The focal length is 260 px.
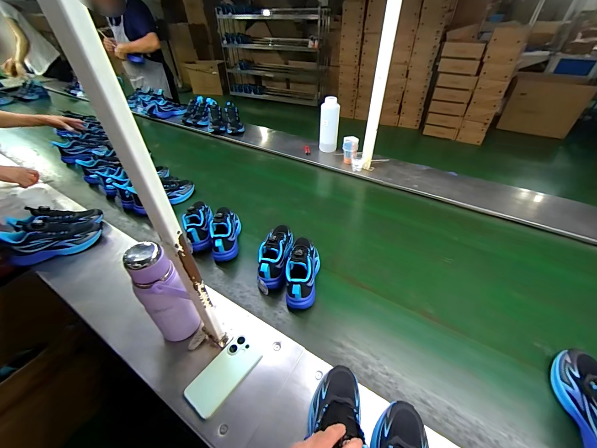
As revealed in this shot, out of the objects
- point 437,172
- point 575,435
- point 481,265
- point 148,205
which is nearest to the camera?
point 148,205

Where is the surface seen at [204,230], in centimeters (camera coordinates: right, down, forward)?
(-31.0, 2.2, 84.6)

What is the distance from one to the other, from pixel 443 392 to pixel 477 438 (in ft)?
0.27

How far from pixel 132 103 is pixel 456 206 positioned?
2.22 m

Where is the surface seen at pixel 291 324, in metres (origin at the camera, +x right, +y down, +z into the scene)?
(-0.018, 0.256, 0.655)

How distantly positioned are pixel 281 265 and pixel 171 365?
13.61 inches

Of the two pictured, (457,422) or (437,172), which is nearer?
(457,422)

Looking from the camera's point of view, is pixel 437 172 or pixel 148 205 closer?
pixel 148 205

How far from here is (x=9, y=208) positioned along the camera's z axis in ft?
3.05

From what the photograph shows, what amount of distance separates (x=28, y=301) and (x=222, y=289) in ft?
2.85

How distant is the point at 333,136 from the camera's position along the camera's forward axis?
4.277 feet

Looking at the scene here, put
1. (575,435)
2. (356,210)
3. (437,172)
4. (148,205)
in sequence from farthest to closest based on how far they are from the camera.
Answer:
(356,210) > (437,172) > (575,435) > (148,205)

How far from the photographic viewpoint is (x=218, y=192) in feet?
3.78

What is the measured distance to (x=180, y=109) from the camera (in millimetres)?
1830

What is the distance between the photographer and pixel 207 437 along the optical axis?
46.6 cm

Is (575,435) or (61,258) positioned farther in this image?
(61,258)

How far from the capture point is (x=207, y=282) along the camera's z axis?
2.464 ft

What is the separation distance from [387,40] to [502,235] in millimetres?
834

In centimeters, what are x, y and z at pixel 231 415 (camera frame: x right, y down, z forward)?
(-12.8, 36.9, 49.7)

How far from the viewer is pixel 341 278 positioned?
28.45 inches

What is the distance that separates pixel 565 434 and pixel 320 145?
1.25m

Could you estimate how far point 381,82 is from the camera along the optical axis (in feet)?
3.15

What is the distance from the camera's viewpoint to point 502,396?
1.750ft
